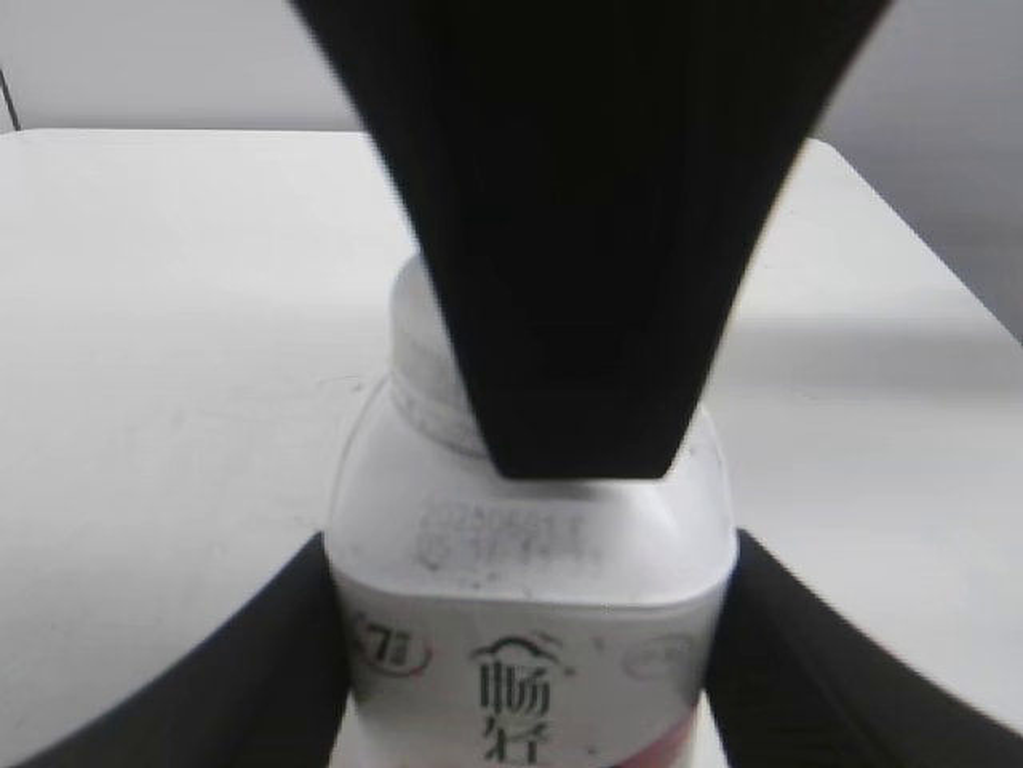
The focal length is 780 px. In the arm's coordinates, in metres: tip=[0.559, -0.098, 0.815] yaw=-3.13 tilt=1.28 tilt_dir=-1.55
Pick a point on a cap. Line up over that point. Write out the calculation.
Cap: pixel (419, 360)
Going straight down, the gripper lands at: (529, 590)
Offset right in the image ≈ -0.013 m
Offset up in the image ≈ 0.003 m
Image right, in the arm's axes = (cos(yaw), sin(yaw)) = (cos(-3.13), sin(-3.13)) = (-1.000, -0.012)
Image up, in the arm's axes = (-sin(yaw), cos(yaw)) = (0.012, -1.000)
Move = offset right × image right + offset up × image up = -0.013 × (-1.000, -0.012) + 0.003 × (0.012, -1.000) = (0.013, -0.003) m
New position = tip + move = (0.559, -0.098) + (0.013, -0.003) = (0.572, -0.101) m
Length of the move = √(0.013² + (-0.003)²) = 0.013 m
Lined up already (within 0.02 m)? 0.013 < 0.02, so yes
